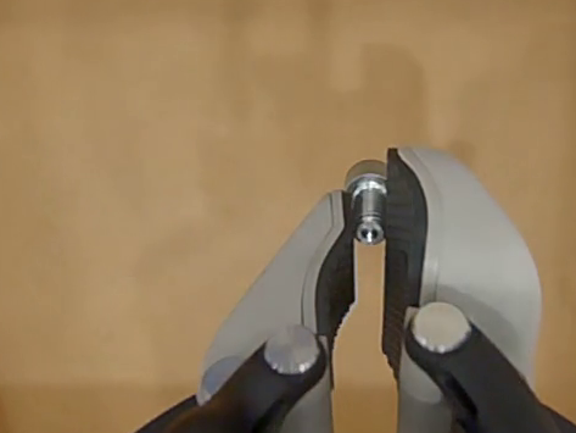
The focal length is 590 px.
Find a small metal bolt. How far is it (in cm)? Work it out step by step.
Position in the image: (368, 178)
Opposite edges: (365, 160), (365, 244)
Span in the image = 244 - 160 = 84 px
True span ≈ 1.9 cm
Depth = focal length * true span / span in the image = 590 * 1.9 / 84 = 13.3 cm
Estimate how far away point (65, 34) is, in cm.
18.7
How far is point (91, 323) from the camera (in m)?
0.222
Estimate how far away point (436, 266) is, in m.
0.102
